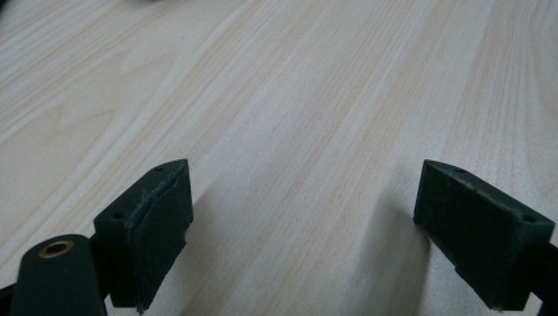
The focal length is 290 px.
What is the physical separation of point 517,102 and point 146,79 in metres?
0.172

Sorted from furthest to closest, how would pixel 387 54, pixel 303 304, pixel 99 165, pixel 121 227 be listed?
pixel 387 54 > pixel 99 165 > pixel 303 304 > pixel 121 227

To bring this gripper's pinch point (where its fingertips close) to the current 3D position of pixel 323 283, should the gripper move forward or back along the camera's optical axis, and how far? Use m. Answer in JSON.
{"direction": "back", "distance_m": 0.019}

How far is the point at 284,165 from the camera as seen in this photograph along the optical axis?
0.375 ft

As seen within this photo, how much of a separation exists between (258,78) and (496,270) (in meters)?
0.112

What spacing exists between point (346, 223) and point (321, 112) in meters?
0.049

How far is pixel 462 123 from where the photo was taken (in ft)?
0.407

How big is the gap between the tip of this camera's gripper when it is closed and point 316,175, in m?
0.005

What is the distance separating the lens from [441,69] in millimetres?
138

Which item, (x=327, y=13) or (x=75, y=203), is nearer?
(x=75, y=203)

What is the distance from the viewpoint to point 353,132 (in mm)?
121

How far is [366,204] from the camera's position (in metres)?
0.107

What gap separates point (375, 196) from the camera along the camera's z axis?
10.8 centimetres

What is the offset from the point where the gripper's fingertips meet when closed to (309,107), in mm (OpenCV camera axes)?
(4, -30, 14)

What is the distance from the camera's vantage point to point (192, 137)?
0.120 meters

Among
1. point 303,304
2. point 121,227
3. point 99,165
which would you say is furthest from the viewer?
point 99,165

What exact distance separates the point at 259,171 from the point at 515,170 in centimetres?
10.2

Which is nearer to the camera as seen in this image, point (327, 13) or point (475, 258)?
point (475, 258)

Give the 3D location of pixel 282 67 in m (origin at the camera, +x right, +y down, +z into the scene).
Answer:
(0.002, -0.044, 0.138)

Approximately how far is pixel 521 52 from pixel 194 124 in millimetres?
166

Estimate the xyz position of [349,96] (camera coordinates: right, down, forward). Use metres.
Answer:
(0.032, -0.028, 0.130)

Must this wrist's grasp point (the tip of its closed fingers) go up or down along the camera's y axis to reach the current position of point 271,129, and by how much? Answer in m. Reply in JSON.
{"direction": "up", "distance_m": 0.020}

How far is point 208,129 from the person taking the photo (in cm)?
12.2

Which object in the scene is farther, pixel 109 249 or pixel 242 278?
pixel 242 278

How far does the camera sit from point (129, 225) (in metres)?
0.061

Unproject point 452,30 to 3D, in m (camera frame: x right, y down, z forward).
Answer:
(0.092, -0.068, 0.151)

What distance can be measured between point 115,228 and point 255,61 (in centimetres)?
10.4
